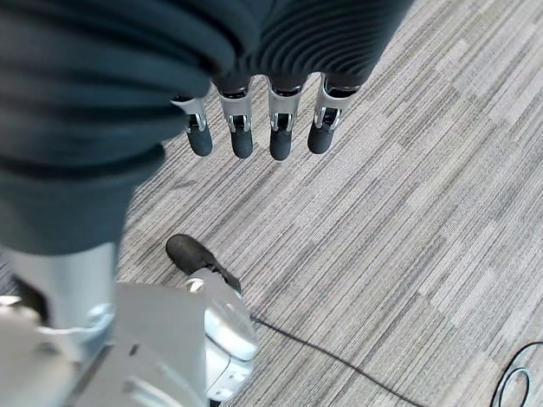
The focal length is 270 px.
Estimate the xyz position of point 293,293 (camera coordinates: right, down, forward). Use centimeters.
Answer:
(4.7, 19.7, 59.1)

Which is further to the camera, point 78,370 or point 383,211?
point 383,211

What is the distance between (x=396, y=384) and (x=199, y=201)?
58.5 centimetres

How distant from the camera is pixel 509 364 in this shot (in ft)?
2.11

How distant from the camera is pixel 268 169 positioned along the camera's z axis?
615mm

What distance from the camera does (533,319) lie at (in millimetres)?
673

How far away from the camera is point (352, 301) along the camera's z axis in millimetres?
609

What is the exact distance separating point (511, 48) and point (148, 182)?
0.97 metres

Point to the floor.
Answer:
(412, 222)

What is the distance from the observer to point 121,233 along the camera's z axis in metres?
0.07

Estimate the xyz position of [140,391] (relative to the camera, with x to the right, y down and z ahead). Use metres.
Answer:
(-0.055, 0.080, 0.110)

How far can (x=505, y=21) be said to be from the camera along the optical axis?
76.0 cm

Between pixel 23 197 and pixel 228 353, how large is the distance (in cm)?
24.2

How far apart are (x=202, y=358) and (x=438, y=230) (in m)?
0.66

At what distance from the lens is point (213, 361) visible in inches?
9.26

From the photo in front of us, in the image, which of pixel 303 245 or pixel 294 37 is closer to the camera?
pixel 294 37

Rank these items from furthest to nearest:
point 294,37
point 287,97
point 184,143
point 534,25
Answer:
point 534,25
point 184,143
point 287,97
point 294,37

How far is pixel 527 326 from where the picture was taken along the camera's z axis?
0.67 metres
